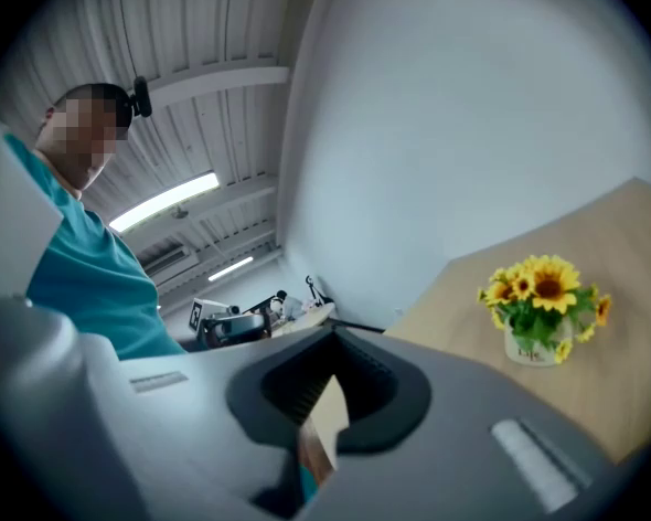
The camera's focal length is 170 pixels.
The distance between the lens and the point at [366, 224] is 137 centimeters.
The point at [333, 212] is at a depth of 172 centimeters.
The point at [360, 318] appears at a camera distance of 247 centimeters.
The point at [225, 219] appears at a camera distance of 304 centimeters.
